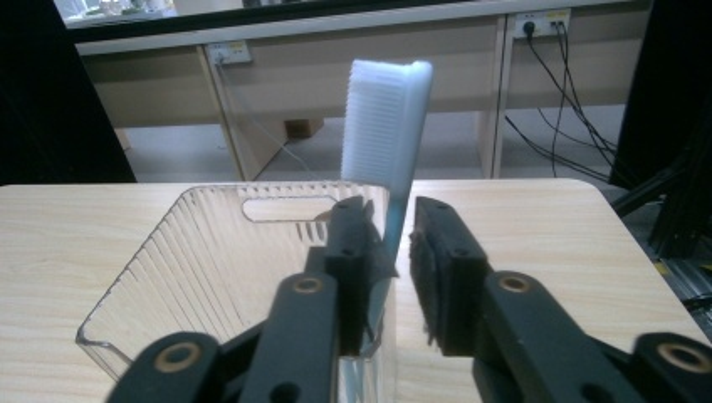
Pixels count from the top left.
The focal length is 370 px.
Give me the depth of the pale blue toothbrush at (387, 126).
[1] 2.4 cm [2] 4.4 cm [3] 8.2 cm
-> [3] 8.2 cm
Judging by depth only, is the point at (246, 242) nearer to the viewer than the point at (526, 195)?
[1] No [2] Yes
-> [2] Yes
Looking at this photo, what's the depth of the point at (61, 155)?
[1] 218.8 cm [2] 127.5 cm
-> [2] 127.5 cm
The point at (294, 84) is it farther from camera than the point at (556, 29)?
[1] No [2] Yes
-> [2] Yes
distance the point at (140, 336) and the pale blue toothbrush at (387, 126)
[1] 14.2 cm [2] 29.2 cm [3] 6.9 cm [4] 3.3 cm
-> [1] 14.2 cm
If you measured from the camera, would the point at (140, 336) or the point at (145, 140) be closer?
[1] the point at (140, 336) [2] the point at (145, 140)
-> [1] the point at (140, 336)
